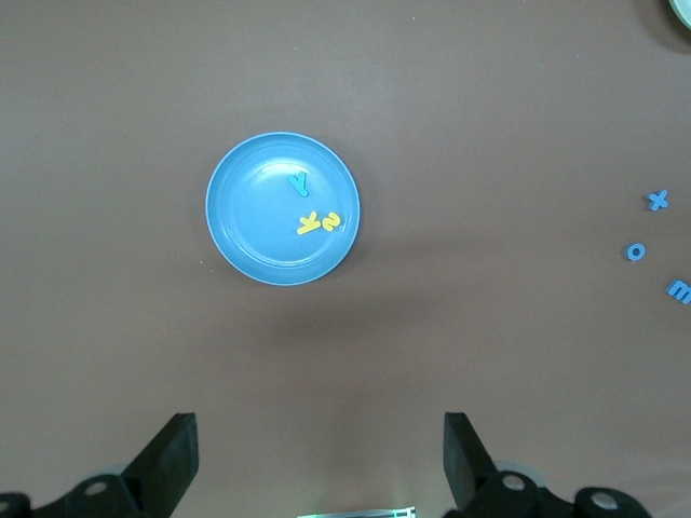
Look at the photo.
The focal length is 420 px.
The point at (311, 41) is 0 cm above the table.
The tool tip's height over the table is 42 cm.
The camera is 56 cm above the table.
